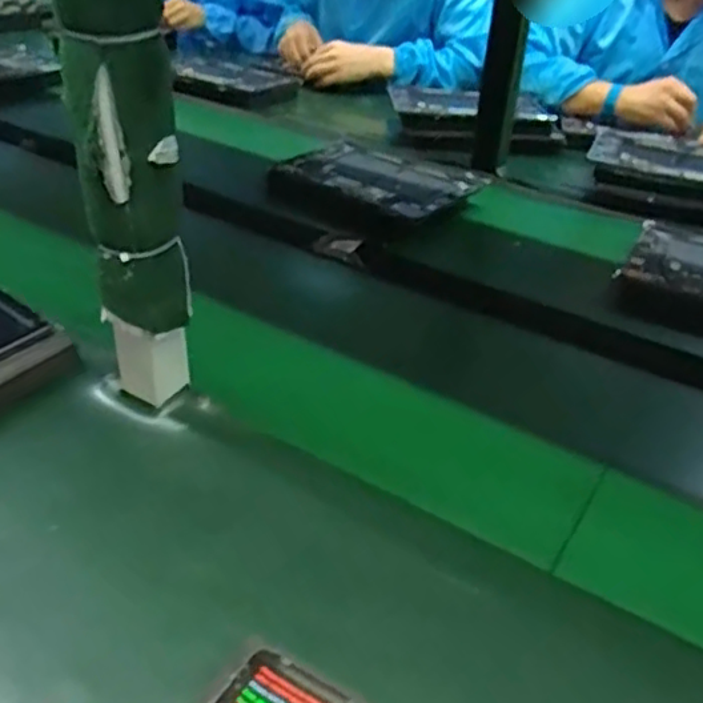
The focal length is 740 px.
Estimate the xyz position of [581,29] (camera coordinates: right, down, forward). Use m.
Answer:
(0.416, -0.582, 1.347)

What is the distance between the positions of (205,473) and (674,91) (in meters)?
1.064

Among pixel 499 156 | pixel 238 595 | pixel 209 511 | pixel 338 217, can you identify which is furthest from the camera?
pixel 499 156

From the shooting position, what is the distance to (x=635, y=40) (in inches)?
53.17

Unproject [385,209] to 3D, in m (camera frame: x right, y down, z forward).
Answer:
(0.043, -0.180, 0.944)

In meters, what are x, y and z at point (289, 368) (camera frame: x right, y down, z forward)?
(-0.056, 0.015, 0.667)

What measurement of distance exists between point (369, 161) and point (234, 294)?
0.900ft

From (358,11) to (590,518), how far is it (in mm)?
1310

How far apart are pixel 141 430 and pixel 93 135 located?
9.22 inches

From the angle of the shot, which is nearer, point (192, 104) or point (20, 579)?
point (20, 579)

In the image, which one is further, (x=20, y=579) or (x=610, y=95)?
(x=610, y=95)

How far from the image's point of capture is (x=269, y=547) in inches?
19.75

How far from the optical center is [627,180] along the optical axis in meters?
1.016

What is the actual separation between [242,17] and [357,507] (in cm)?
153.2

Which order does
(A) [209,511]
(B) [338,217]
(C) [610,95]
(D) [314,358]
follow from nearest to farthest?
(A) [209,511]
(D) [314,358]
(B) [338,217]
(C) [610,95]

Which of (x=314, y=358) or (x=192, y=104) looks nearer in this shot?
(x=314, y=358)

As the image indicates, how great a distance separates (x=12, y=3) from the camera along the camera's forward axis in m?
1.708

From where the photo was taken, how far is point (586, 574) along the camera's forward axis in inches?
20.25

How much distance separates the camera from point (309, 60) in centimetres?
144.6

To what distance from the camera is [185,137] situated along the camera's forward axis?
1.270 meters

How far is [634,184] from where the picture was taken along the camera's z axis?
1.003 metres

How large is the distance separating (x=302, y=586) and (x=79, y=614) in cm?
14.2

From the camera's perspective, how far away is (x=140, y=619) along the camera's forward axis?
46.4 centimetres
